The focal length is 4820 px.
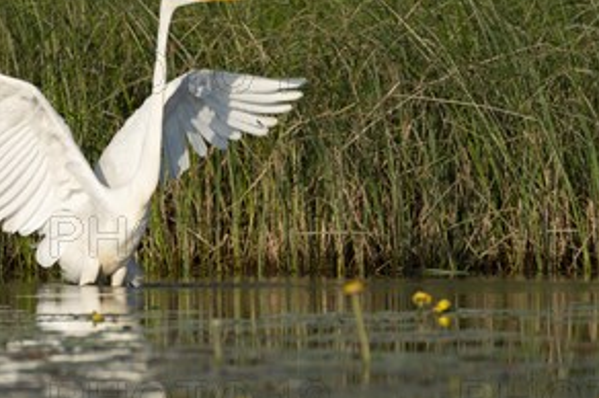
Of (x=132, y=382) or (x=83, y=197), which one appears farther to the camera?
(x=83, y=197)

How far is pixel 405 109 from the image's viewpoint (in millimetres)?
19158

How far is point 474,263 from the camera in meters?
19.1

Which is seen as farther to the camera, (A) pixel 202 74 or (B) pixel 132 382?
(A) pixel 202 74

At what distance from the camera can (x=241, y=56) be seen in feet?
67.3

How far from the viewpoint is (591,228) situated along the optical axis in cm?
1880

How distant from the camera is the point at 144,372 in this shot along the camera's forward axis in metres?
13.7

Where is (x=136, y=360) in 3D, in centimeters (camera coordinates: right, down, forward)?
(-48, 47, 1422)

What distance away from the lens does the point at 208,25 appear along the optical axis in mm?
20973

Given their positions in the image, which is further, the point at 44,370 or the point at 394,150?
the point at 394,150

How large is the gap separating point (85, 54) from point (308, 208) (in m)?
1.55

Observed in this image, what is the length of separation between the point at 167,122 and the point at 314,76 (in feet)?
2.30

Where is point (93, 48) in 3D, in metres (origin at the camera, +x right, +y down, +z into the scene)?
(-0.88, -0.64, 20.52)

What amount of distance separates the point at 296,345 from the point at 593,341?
2.99 ft

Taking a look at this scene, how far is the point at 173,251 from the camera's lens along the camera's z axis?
19.8 m

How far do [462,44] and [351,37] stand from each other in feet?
1.49

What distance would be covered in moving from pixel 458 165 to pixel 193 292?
5.11 feet

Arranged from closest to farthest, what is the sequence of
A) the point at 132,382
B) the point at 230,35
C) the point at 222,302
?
the point at 132,382 → the point at 222,302 → the point at 230,35

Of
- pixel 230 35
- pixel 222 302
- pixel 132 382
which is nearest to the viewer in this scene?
pixel 132 382

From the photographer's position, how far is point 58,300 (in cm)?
1795

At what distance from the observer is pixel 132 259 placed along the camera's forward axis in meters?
19.0

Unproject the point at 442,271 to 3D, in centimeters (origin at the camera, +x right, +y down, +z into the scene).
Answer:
(56, 29, 1892)

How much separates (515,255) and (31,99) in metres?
2.06
